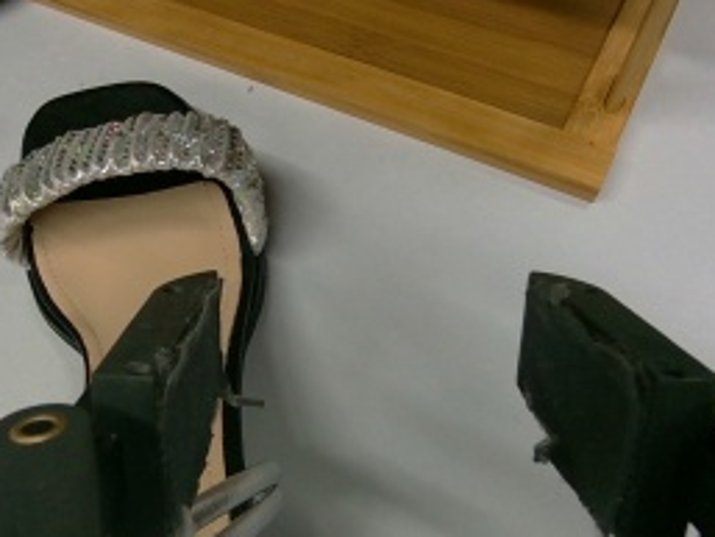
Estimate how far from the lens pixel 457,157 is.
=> about 24.2 centimeters
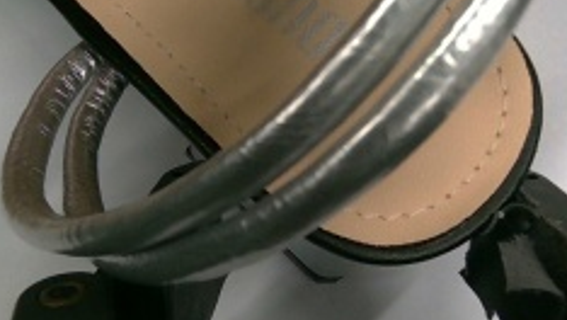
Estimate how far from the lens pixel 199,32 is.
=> about 8.9 centimeters
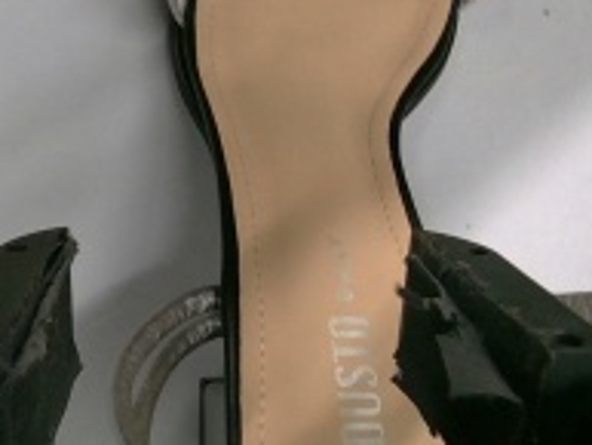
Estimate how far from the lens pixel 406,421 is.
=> about 13.1 centimeters
